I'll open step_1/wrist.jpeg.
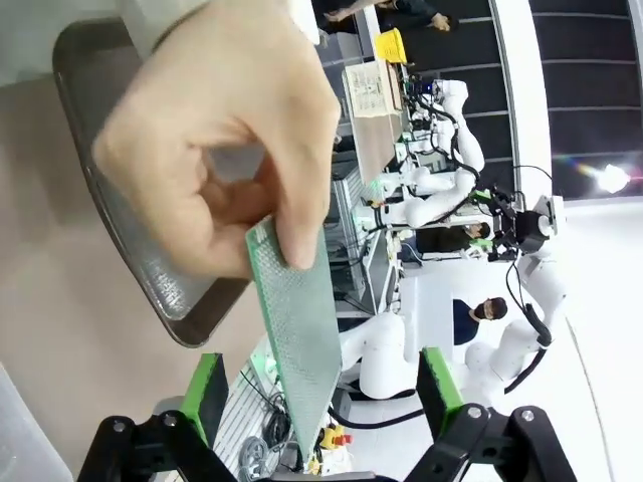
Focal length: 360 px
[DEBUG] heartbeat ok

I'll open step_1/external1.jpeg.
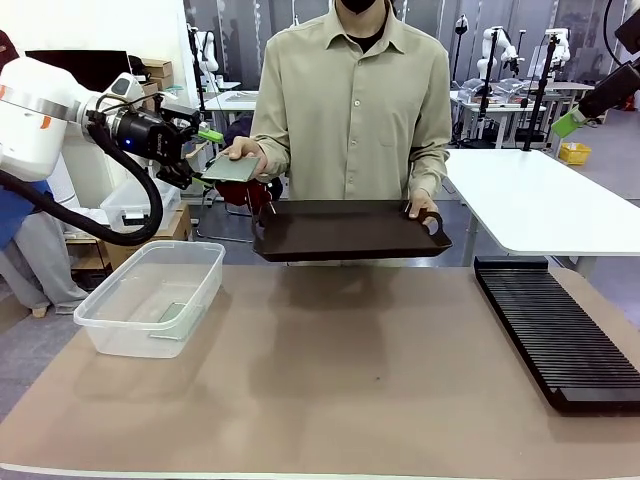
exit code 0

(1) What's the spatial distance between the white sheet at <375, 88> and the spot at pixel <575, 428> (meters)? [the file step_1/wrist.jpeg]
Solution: 3.00
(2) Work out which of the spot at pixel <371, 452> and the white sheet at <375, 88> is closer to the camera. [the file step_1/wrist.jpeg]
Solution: white sheet at <375, 88>
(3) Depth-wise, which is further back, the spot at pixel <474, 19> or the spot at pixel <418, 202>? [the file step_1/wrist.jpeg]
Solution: spot at pixel <474, 19>
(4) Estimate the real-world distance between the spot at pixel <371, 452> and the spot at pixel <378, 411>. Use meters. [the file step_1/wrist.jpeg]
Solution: 0.41
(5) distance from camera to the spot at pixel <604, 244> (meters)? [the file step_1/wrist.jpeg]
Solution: 4.01
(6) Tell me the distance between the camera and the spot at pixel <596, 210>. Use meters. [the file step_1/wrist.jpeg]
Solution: 4.73
